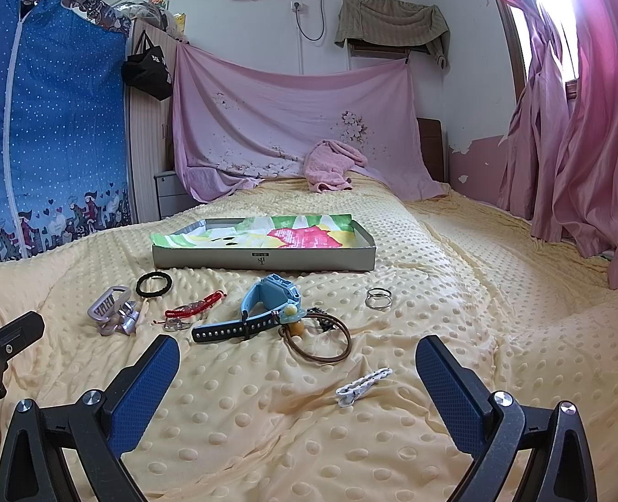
is pixel (424, 179) further away than 3.2 m from cam
Answer yes or no. Answer: No
Please determine whether pixel (267, 302) is closer to the camera than pixel (410, 86). Answer yes or no. Answer: Yes
Pixel (279, 389) closer than pixel (153, 282)? Answer yes or no. Answer: Yes
